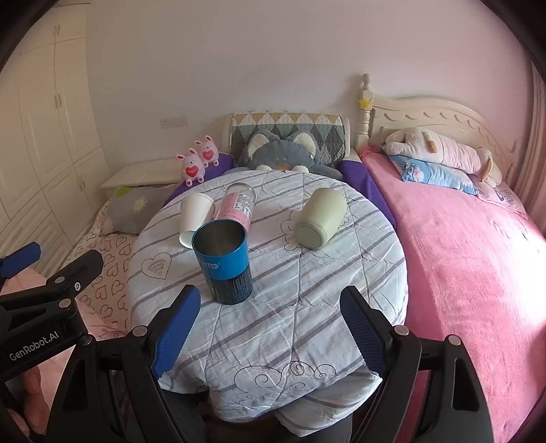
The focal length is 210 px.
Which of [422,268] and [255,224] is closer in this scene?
[255,224]

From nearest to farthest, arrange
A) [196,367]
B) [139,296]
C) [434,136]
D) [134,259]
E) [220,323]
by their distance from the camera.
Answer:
1. [196,367]
2. [220,323]
3. [139,296]
4. [134,259]
5. [434,136]

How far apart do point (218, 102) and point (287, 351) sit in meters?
1.447

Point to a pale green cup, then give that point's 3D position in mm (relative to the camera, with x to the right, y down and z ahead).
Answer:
(321, 218), at (87, -25, 341)

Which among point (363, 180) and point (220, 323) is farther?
point (363, 180)

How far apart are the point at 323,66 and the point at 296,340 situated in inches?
53.75

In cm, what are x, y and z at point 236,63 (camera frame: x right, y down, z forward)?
(-20.2, -106.6, 98.9)

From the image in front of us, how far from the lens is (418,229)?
62.0 centimetres

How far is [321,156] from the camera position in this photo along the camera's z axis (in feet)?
3.607

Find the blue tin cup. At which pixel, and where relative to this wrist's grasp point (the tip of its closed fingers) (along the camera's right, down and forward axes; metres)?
(224,261), offset (-0.050, -0.007, 0.096)

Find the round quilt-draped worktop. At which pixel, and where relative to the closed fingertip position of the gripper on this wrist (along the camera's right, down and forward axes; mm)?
(307,307), offset (53, 66, 149)

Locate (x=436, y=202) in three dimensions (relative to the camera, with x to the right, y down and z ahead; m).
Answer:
(0.780, -0.146, 0.742)

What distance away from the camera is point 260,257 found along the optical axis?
0.359m

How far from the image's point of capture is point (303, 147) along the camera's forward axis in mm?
1021

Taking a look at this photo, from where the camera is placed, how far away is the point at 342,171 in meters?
0.983

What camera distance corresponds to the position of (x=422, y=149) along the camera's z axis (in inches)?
35.11

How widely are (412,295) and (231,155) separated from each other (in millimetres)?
1139

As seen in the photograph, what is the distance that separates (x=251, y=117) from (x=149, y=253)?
1059 mm

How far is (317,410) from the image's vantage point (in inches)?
9.94

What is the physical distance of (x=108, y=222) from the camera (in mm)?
1078
